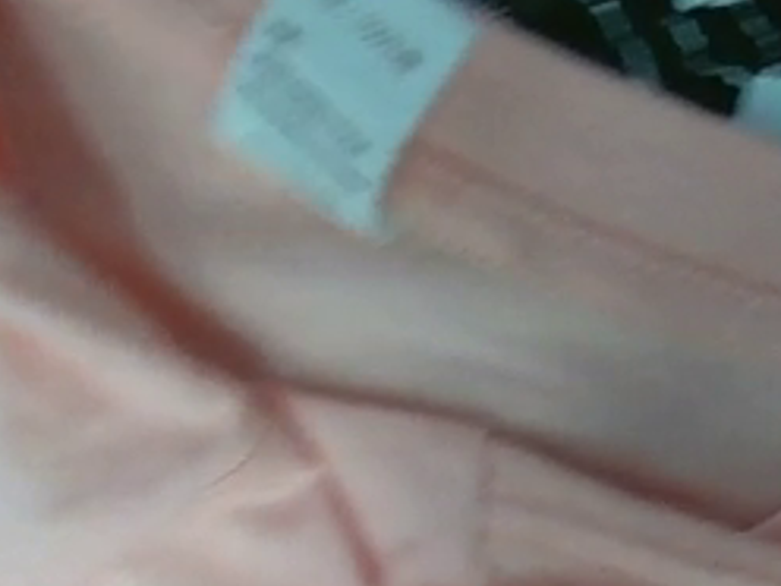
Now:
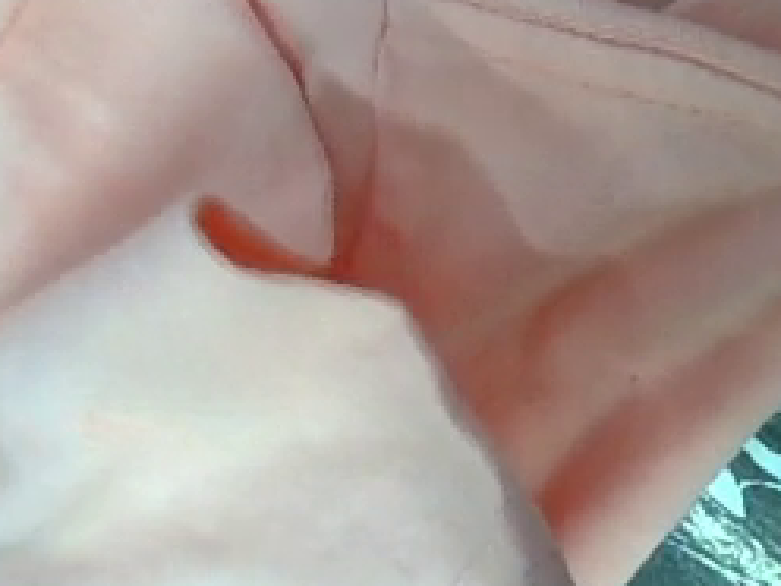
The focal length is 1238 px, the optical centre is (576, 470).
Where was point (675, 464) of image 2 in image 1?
out of view
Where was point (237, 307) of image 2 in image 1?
out of view
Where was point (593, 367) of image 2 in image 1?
out of view
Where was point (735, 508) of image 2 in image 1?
out of view
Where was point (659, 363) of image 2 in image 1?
out of view
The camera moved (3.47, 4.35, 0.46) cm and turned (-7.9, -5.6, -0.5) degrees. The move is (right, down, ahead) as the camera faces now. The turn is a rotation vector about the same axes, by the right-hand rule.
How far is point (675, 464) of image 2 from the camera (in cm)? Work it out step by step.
Same point in image 1: out of view, so can't triangulate
Estimated depth: about 17.8 cm
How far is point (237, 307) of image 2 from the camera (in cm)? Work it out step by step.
Same point in image 1: out of view, so can't triangulate
Estimated depth: about 17.8 cm
